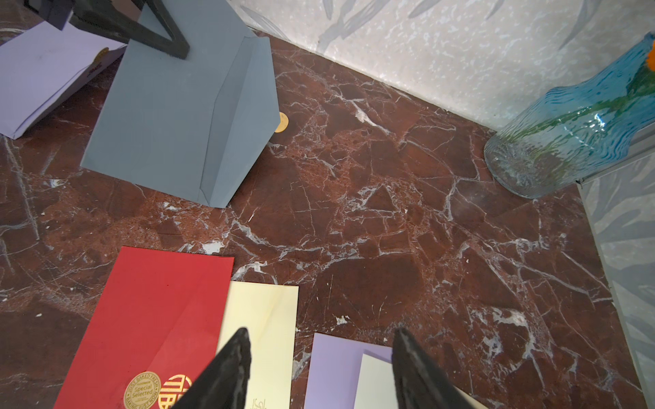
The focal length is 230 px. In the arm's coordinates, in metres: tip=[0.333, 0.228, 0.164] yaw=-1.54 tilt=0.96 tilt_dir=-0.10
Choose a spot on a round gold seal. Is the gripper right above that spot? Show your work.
Round gold seal: at (142, 392)
Where the gripper would land: (292, 336)
Error right in the picture ≈ -0.122 m
Error up in the picture ≈ -0.040 m
Picture right, in the arm's axes = (cos(yaw), sin(yaw)) = (cos(-1.54), sin(-1.54)) = (0.031, -1.000)
Picture up, in the arm's axes = (-sin(yaw), cos(yaw)) = (1.000, 0.031)
Move = error right · picture right + error up · picture up = -0.122 · (0.031, -1.000) + (-0.040) · (1.000, 0.031) = (-0.044, 0.121) m
Goal = tip + move = (0.333, 0.228) + (-0.044, 0.121) = (0.289, 0.349) m
Length of the move = √((-0.044)² + 0.121²) = 0.129 m
Lined up (within 0.02 m)? 0.129 ≥ 0.02, so no
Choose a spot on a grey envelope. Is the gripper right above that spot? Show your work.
Grey envelope: at (189, 118)
Where the gripper would land: (292, 336)
Error right in the picture ≈ -0.122 m
Error up in the picture ≈ 0.183 m
Picture right, in the arm's axes = (cos(yaw), sin(yaw)) = (cos(-1.54), sin(-1.54)) = (0.031, -1.000)
Picture up, in the arm's axes = (-sin(yaw), cos(yaw)) = (1.000, 0.031)
Move = error right · picture right + error up · picture up = -0.122 · (0.031, -1.000) + 0.183 · (1.000, 0.031) = (0.179, 0.128) m
Goal = tip + move = (0.333, 0.228) + (0.179, 0.128) = (0.512, 0.356) m
Length of the move = √(0.179² + 0.128²) = 0.220 m
Lined up (within 0.02 m)? 0.220 ≥ 0.02, so no
